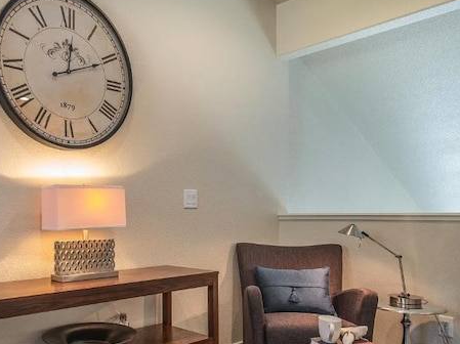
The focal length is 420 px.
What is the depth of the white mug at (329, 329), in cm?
162.5
